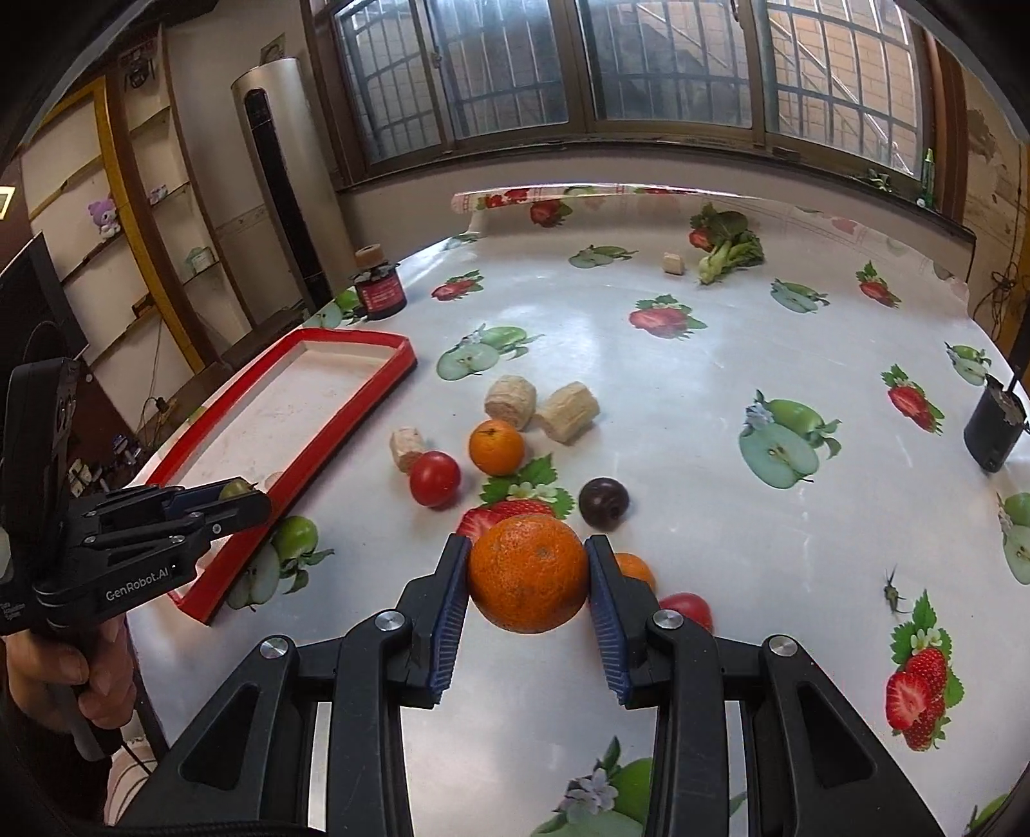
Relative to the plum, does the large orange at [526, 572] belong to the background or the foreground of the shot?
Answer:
the foreground
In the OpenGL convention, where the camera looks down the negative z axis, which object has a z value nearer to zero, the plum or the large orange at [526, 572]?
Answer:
the large orange
